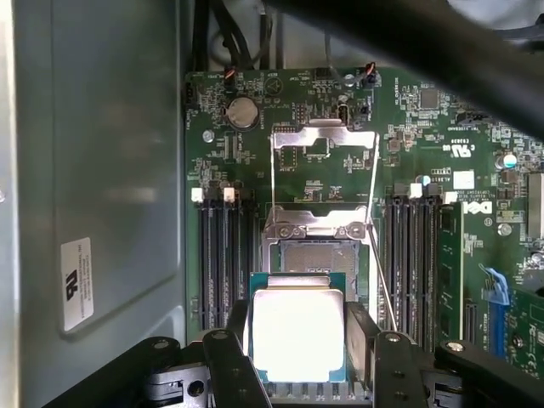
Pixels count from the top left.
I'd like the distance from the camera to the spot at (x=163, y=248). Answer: approximately 19.6 centimetres
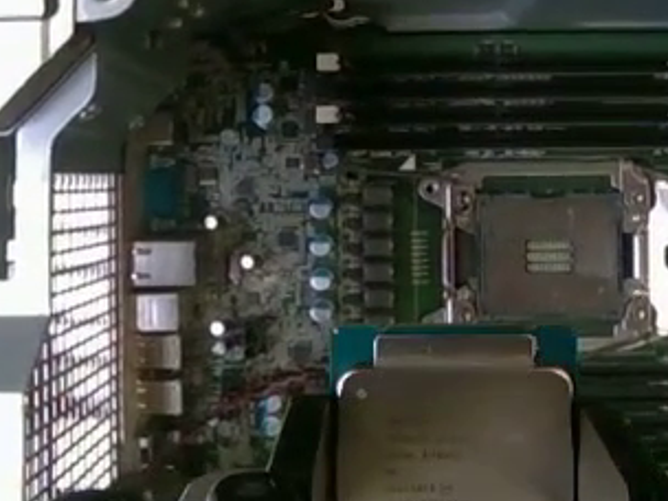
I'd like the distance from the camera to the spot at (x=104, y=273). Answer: approximately 31.1 centimetres
